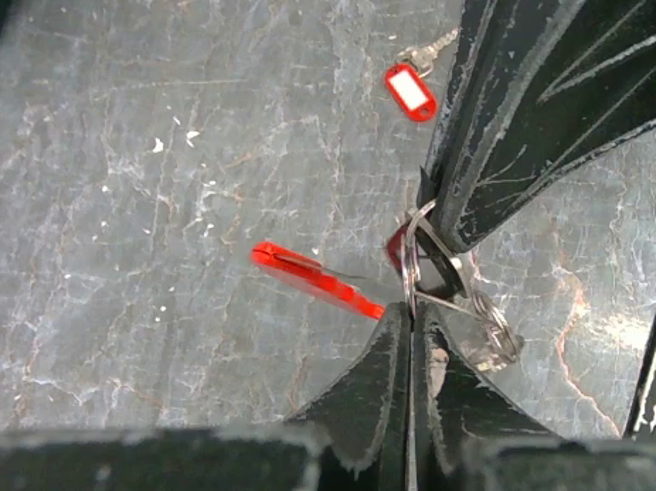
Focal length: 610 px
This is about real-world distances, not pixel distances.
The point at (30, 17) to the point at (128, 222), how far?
0.204 m.

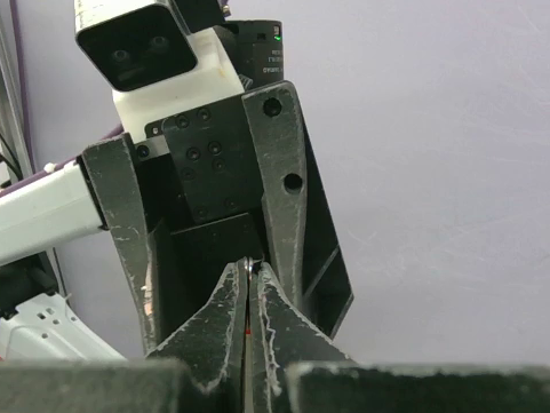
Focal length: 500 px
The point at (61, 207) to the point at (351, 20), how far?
0.440 m.

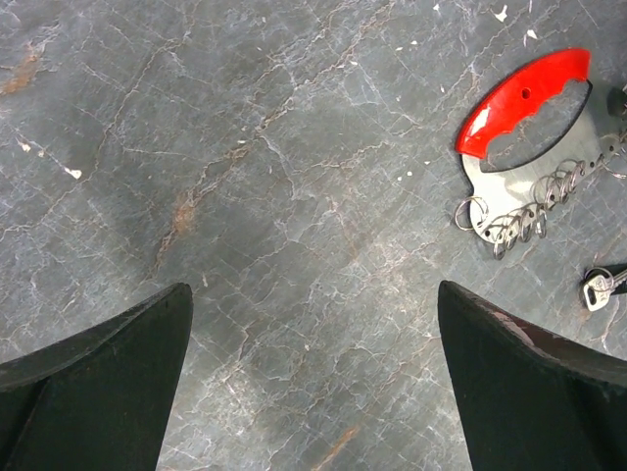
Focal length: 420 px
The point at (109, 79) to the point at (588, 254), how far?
0.324 m.

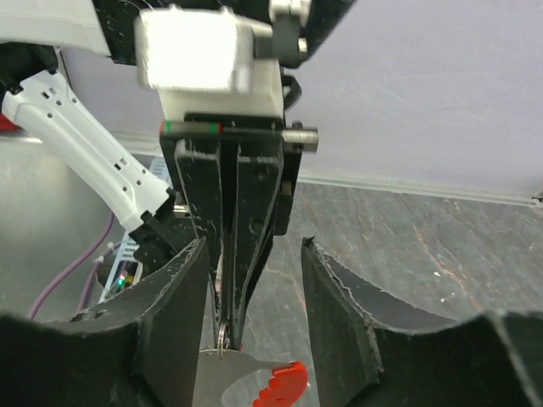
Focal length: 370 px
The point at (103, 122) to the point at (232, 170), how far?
0.644 m.

